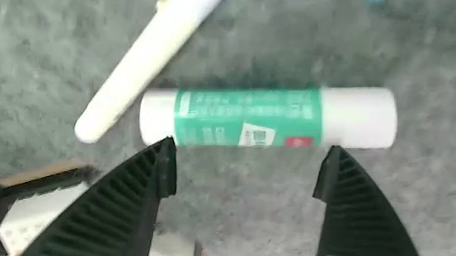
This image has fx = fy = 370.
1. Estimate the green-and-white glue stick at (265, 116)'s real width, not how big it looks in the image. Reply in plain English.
Around 22 millimetres across.
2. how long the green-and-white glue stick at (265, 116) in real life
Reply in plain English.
I'd guess 93 millimetres.
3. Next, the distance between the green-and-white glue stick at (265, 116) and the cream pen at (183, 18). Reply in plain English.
I get 47 millimetres.
